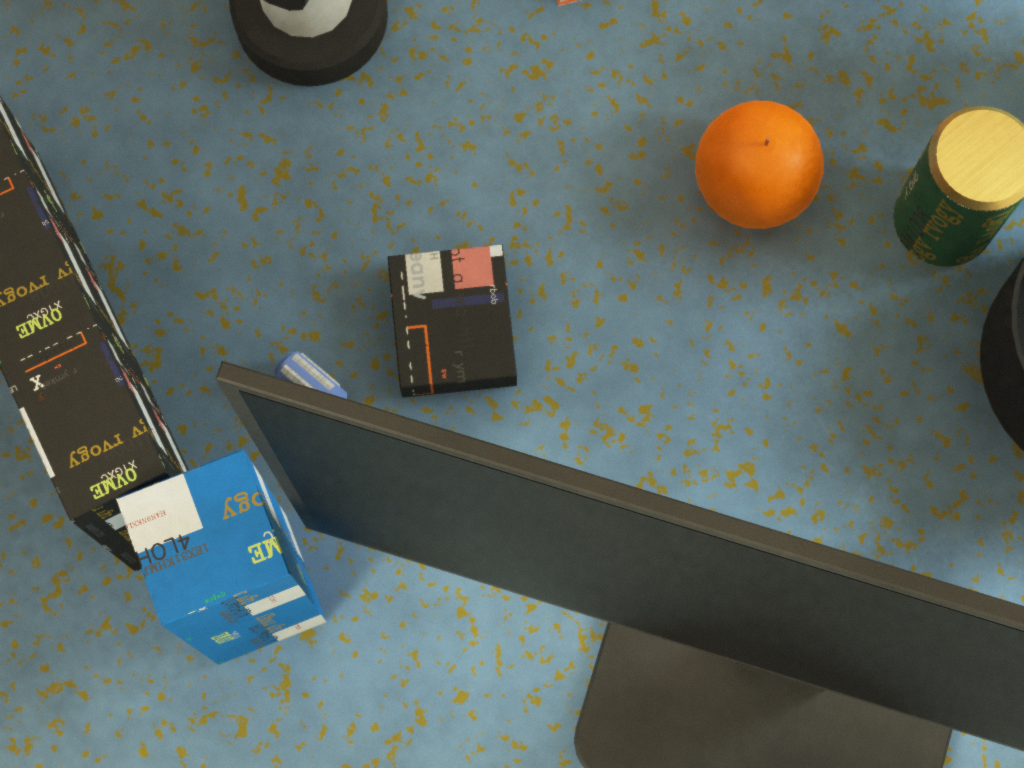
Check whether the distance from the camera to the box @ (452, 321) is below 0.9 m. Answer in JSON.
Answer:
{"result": false}
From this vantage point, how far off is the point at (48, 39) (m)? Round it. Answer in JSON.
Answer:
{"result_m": 1.3}
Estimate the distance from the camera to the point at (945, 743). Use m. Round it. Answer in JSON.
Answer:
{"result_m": 1.2}
